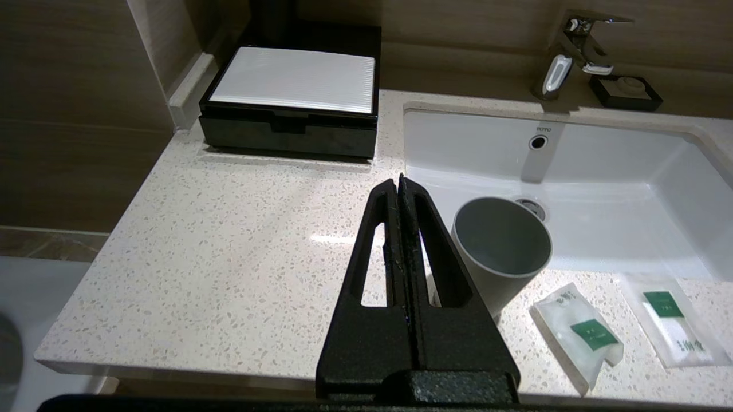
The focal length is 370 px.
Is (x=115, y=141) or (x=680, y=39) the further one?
(x=680, y=39)

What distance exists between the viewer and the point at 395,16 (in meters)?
0.615

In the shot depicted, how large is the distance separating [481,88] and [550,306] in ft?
1.349

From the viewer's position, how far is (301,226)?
414 mm

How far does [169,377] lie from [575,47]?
638 millimetres

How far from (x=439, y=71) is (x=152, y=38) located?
43.9cm

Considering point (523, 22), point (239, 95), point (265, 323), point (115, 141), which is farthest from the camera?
point (523, 22)

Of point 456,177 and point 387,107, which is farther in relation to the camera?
point 456,177

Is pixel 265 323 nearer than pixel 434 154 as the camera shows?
Yes

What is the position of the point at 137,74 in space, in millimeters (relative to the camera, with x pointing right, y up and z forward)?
(-273, 163, 444)

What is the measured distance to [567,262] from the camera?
590 mm

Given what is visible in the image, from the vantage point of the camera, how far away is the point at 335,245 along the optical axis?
1.321 feet

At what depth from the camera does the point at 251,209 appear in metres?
0.425

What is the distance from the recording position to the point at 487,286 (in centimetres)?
27.9

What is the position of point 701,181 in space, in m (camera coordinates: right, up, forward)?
(0.529, 0.046, 0.585)

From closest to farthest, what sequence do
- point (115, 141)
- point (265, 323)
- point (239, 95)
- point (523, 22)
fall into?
point (265, 323), point (239, 95), point (115, 141), point (523, 22)

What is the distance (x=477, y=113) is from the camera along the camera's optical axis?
0.602 m

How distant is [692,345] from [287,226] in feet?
1.338

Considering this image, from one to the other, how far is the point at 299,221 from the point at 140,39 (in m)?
0.266

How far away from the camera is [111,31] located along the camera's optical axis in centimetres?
40.7

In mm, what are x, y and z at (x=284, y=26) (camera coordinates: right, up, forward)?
(-119, 268, 543)

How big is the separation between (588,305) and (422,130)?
0.372 m

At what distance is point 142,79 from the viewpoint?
449 mm
